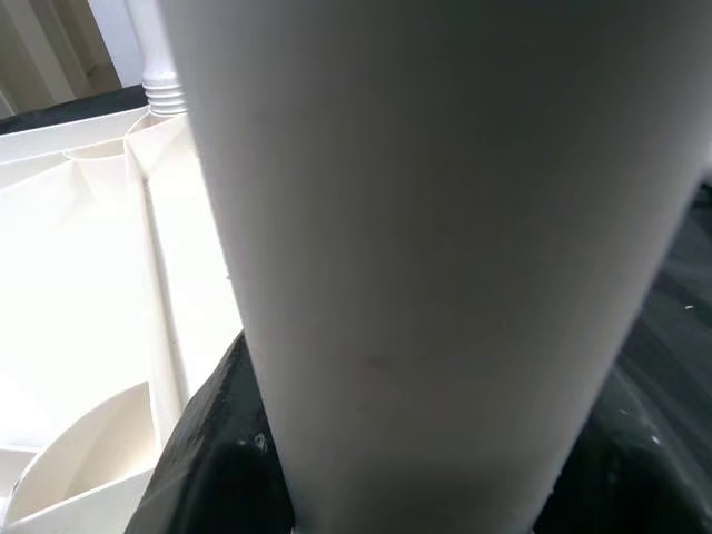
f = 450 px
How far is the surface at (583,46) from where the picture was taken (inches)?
About 1.5 in.

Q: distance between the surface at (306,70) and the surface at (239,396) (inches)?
approx 1.7 in

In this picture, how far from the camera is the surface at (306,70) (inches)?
Looks like 1.6 in.

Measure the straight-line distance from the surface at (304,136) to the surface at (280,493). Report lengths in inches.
Straight line: 1.9 in.

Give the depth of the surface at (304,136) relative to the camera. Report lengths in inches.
The camera is 1.7 in from the surface at (304,136).

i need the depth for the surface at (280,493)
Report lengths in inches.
The depth is 2.4 in.

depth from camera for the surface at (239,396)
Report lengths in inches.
2.5 in or so.

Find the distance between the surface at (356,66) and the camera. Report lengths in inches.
Somewhere near 1.5 in.

